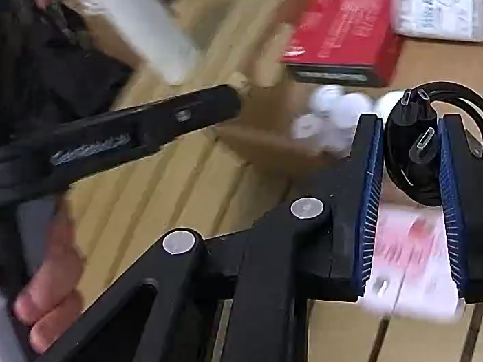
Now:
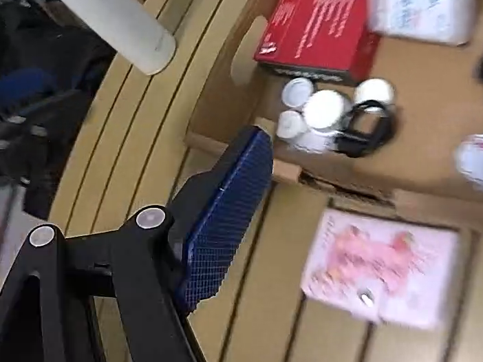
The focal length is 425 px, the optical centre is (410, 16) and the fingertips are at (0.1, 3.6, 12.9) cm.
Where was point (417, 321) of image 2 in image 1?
[432, 311]
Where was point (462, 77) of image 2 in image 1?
out of view
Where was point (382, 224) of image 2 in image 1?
[404, 211]
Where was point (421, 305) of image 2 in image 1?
[437, 294]
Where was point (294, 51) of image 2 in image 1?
[321, 53]
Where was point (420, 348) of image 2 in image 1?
[440, 345]
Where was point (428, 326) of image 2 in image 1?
[445, 318]
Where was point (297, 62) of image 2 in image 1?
[324, 62]
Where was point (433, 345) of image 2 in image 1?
[456, 341]
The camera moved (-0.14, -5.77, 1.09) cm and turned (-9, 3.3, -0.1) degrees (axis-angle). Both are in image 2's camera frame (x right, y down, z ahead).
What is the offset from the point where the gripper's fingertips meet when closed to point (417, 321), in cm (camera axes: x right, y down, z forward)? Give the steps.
In image 1: (432, 311)
Lens distortion: too large to triangulate
Estimated depth ≈ 22.5 cm
Right of the camera ≈ 0.5 cm
Down from the camera ≈ 19.9 cm
Offset = (right, down, depth) - fingertips = (0.5, 19.9, 22.5) - (0.1, 3.6, 12.9) = (0.4, 16.3, 9.6) cm
Between the fingers? no
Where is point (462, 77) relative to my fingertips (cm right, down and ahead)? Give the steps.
In image 1: out of view, so can't triangulate
Estimated depth ≈ 34.4 cm
Right of the camera = (x - centre x) · depth / focal length = (462 - 410) · 34.4 / 425 = 4.2 cm
Down from the camera = (y - centre y) · depth / focal length = (77 - 16) · 34.4 / 425 = 4.9 cm
Offset = (right, down, depth) - fingertips = (4.2, 4.9, 34.4) - (0.1, 3.6, 12.9) = (4.1, 1.3, 21.5) cm
Between the fingers? no
